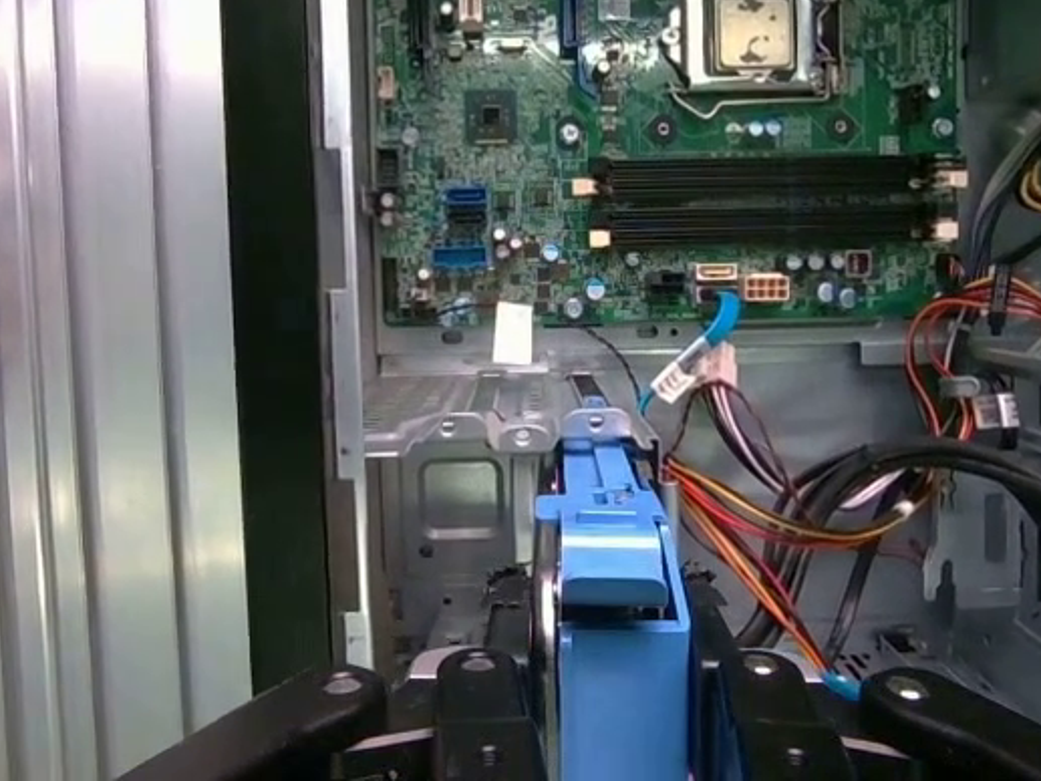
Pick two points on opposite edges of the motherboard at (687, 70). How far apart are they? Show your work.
Real size ~ 24.4 cm
Edges: (375, 70), (957, 70)
Size in the image = 957 - 375 = 582 px
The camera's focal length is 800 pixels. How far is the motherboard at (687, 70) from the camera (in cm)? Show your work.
Distance = focal length * real size / size in the image = 800 * 24.4 / 582 = 33.5 cm
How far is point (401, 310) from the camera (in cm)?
33.2
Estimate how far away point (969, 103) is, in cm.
34.6
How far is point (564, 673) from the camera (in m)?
0.124
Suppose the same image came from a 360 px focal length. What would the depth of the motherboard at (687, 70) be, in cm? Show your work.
Distance = focal length * real size / size in the image = 360 * 24.4 / 582 = 15.1 cm
